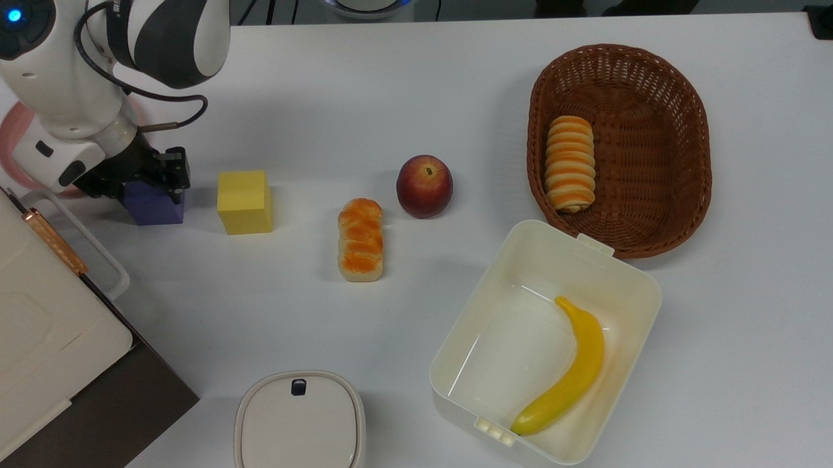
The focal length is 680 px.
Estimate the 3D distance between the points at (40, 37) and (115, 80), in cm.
12.4
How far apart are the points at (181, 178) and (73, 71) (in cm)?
24.2
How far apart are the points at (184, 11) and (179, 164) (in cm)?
23.4
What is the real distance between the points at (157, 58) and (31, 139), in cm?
17.9
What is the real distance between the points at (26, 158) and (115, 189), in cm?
14.5
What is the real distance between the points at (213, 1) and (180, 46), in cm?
5.5
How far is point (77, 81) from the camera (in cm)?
62.7
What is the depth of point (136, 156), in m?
0.77
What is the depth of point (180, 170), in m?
0.83
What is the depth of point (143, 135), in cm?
78.4
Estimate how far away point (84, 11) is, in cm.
63.8
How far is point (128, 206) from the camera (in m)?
0.91
